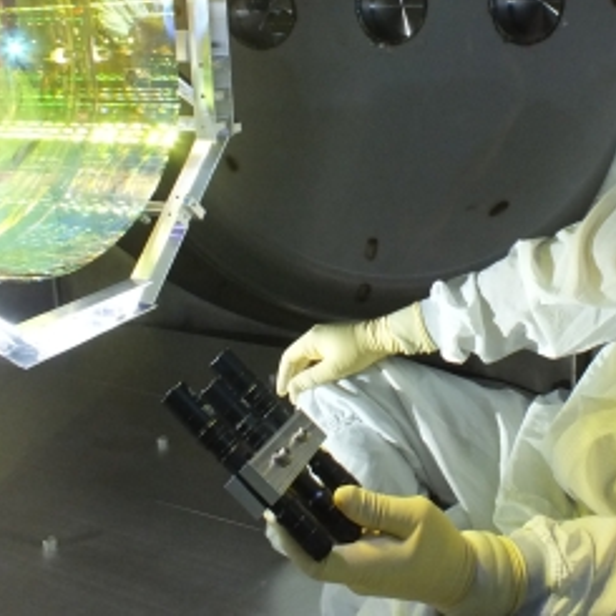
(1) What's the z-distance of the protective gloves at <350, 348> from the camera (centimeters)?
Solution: Around 123.6 cm.
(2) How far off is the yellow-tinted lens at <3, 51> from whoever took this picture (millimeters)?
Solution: Around 1069 mm.
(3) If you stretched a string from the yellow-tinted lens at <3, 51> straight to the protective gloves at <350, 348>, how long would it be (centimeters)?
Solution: Around 39.5 cm.
